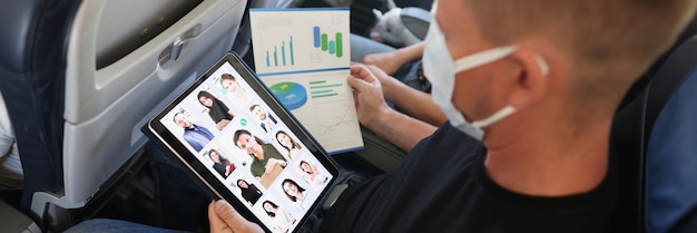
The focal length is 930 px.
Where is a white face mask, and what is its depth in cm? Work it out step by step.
Location: (447, 78)
Opposite edges: (426, 35), (493, 123)
Size in the image = sqrt((493 - 426)^2 + (123 - 35)^2) = 111 px
True size: about 14.6 cm
Distance from the camera = focal length * true size / size in the image = 930 * 14.6 / 111 = 122.3 cm
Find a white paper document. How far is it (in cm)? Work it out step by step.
Location: (308, 69)
Opposite edges: (280, 9), (347, 151)
Size in the image = sqrt((347 - 280)^2 + (151 - 9)^2) = 157 px
True size: about 28.3 cm
Distance from the camera = focal length * true size / size in the image = 930 * 28.3 / 157 = 167.6 cm
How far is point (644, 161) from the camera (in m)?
1.249
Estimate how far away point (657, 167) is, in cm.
121.1
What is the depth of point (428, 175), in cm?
142.9
